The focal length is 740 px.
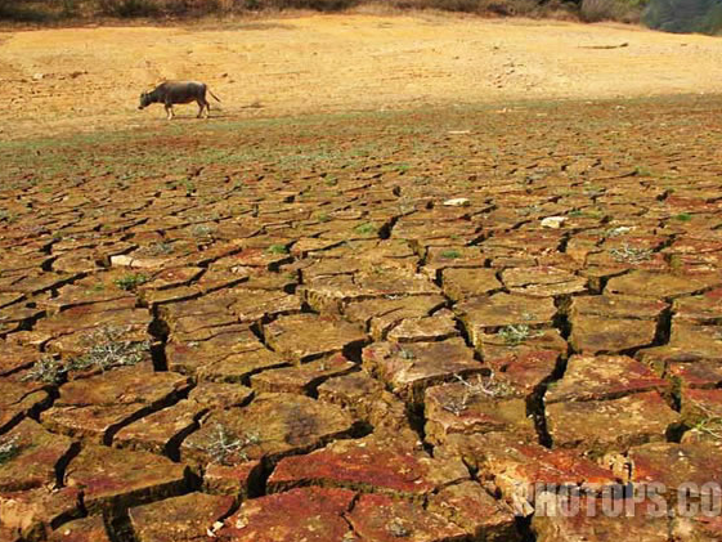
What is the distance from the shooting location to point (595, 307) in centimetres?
336

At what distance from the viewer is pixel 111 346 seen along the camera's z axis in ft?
10.1

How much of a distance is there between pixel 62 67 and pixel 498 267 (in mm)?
17459

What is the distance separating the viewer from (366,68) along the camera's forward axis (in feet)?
66.5

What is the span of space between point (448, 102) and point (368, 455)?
15.6 metres

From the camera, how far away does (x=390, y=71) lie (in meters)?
20.2

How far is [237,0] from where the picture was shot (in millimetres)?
26659

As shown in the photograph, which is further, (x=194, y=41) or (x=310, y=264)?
(x=194, y=41)

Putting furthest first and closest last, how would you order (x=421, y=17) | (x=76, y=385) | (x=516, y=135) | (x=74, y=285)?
(x=421, y=17), (x=516, y=135), (x=74, y=285), (x=76, y=385)

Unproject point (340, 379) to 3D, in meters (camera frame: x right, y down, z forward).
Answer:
(-0.08, 0.39, 2.72)

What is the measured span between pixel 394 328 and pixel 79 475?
4.74 ft

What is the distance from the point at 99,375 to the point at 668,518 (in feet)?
6.63

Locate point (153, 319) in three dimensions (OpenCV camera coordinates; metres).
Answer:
(-0.96, 0.23, 3.44)

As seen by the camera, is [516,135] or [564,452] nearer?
[564,452]

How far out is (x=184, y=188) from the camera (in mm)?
7163

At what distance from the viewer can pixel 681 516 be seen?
1.89 m

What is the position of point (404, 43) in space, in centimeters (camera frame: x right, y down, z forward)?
(132, -688, 2244)

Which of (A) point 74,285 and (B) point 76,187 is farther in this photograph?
(B) point 76,187

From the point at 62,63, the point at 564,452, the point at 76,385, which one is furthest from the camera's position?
the point at 62,63

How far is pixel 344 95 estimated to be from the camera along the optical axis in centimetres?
1805

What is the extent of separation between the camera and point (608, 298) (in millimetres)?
3463

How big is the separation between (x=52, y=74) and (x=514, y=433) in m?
18.6

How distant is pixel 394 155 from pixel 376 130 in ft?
10.3
